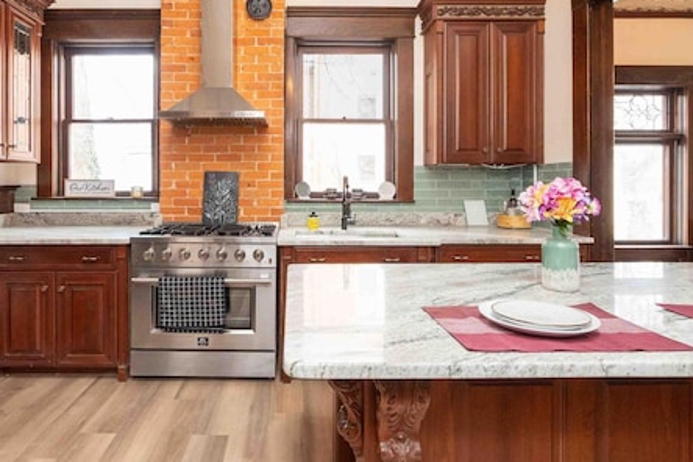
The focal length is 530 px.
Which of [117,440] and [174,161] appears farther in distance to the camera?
[174,161]

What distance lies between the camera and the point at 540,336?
1301 millimetres

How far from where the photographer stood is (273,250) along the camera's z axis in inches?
134

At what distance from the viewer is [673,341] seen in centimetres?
128

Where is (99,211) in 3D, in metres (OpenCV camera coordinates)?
(-1.97, -0.15, 4.04)

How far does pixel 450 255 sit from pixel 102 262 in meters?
2.26

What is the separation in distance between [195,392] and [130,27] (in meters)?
2.80

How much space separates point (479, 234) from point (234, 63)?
2175 mm

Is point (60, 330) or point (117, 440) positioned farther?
point (60, 330)

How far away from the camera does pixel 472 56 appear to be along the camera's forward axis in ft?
12.4

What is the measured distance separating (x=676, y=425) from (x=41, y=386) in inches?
130

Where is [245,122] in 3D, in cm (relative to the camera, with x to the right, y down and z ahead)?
(-74, -80, 380)

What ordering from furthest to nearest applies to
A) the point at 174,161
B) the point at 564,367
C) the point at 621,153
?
the point at 621,153 → the point at 174,161 → the point at 564,367

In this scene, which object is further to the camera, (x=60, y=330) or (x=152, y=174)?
(x=152, y=174)

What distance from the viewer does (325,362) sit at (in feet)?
3.56

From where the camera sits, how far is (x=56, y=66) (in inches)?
157

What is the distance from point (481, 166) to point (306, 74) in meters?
1.58

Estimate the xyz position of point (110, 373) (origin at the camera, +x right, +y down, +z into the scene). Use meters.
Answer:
(-1.58, 0.95, 3.46)

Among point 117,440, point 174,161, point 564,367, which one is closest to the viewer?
point 564,367

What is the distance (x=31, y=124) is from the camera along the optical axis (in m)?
3.73

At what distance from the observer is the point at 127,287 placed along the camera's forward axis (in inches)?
133

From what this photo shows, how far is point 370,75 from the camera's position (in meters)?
4.33

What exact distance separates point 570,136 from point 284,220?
2100 millimetres
